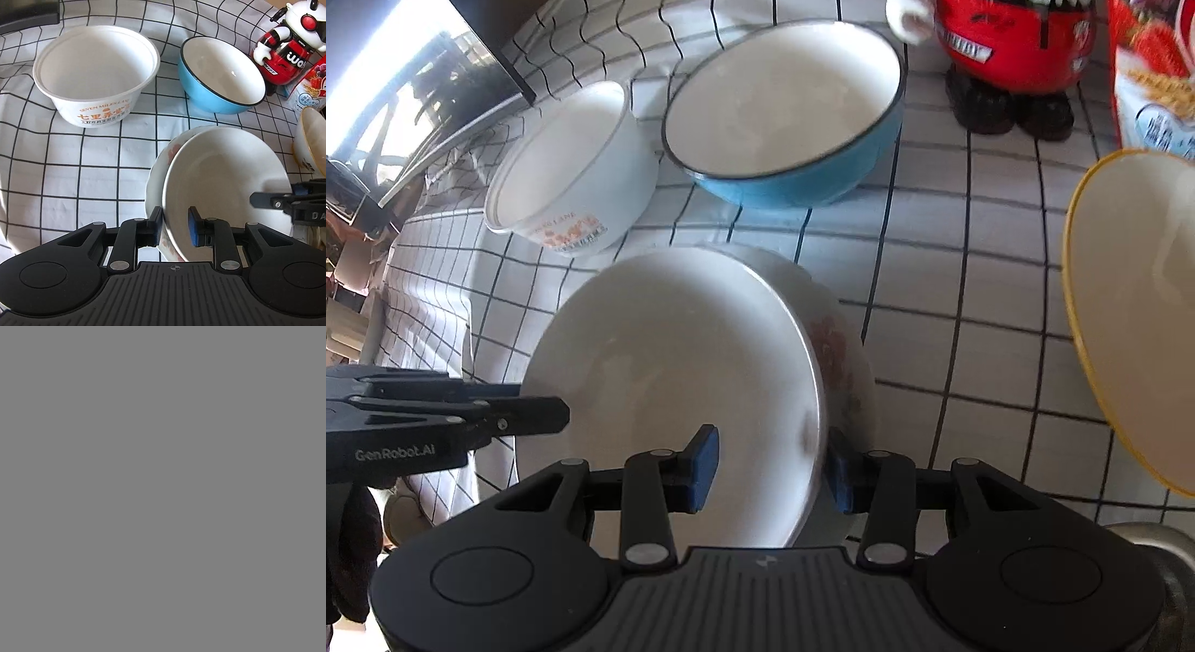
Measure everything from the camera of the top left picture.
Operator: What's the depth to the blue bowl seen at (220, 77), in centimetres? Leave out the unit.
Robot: 27.8
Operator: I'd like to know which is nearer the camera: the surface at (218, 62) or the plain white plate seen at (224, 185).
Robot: plain white plate seen at (224, 185)
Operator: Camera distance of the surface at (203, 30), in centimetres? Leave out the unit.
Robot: 27.3
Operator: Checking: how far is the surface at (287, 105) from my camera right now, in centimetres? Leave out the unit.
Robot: 36.3
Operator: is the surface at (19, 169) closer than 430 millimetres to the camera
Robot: yes
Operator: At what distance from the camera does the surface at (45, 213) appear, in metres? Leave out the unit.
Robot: 0.186
